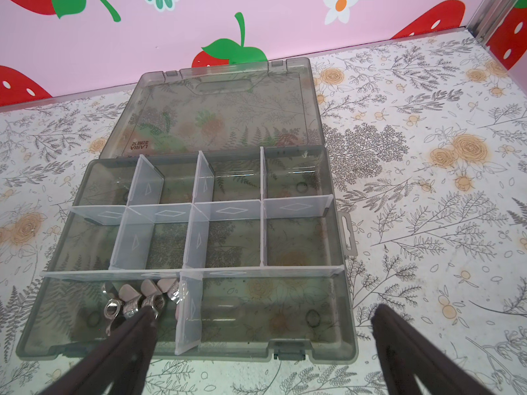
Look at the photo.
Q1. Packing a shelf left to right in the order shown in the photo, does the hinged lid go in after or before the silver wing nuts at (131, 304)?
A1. After.

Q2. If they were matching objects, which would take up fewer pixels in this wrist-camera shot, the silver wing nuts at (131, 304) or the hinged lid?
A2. The hinged lid.

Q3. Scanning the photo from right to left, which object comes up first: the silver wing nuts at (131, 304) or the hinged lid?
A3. The hinged lid.

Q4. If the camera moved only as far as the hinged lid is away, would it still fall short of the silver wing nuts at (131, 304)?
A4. No.

